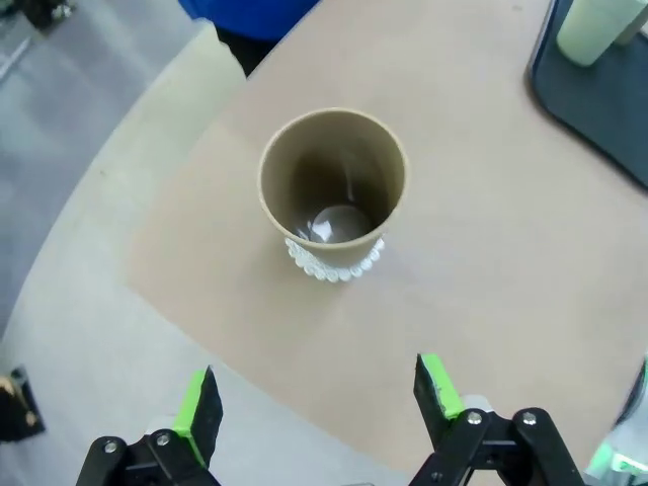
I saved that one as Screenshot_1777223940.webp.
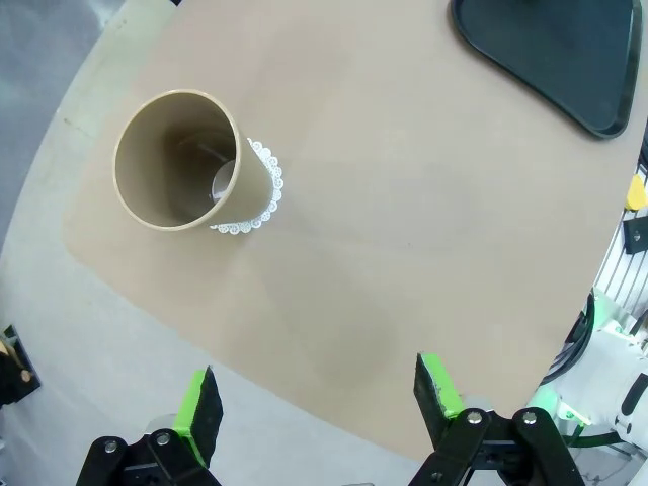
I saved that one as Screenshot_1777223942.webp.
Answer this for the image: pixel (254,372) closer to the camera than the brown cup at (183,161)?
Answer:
no
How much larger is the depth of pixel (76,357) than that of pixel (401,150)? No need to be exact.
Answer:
It's 35 inches deeper.
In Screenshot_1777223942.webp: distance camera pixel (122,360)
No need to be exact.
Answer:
Close to 48 inches.
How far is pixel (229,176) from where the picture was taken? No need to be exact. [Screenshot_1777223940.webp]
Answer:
About 15 inches from the camera.
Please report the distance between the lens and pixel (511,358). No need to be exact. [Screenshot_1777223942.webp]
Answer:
About 14 inches.
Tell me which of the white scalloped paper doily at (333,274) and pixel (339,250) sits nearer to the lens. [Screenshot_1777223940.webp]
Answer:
Pixel (339,250).
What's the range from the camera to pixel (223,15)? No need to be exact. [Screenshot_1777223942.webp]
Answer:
Pixel (223,15) sits about 14 inches away.
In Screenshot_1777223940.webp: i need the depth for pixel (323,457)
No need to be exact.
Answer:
It's roughly 43 inches from the lens.
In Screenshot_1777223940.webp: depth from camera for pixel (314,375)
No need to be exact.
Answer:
Roughly 13 inches from the viewpoint.
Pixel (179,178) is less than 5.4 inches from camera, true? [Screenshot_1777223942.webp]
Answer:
no
